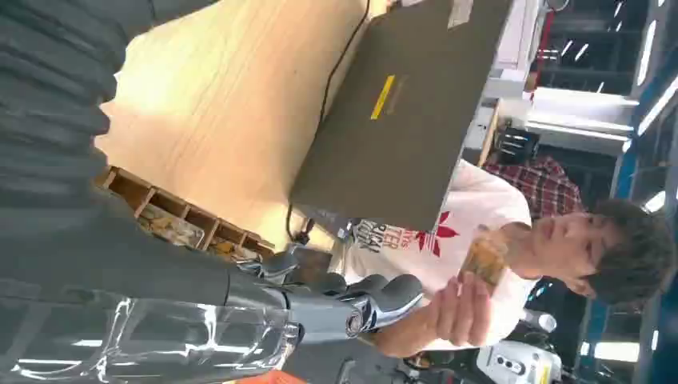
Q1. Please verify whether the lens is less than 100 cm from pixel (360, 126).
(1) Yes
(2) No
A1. 1

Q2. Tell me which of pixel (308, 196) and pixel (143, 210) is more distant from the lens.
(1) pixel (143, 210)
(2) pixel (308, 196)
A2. 2

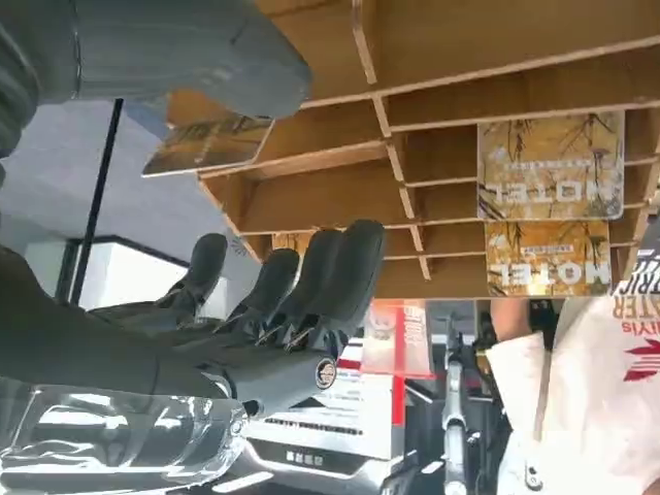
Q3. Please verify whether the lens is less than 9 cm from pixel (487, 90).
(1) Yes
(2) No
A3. 2

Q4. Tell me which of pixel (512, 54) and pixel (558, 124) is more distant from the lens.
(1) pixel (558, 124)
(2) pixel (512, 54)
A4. 1

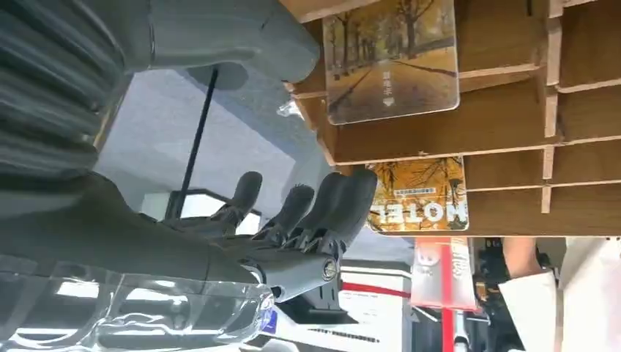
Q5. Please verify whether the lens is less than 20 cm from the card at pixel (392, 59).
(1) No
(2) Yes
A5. 2

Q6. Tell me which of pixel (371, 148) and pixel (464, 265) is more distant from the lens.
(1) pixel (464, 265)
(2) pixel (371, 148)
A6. 1

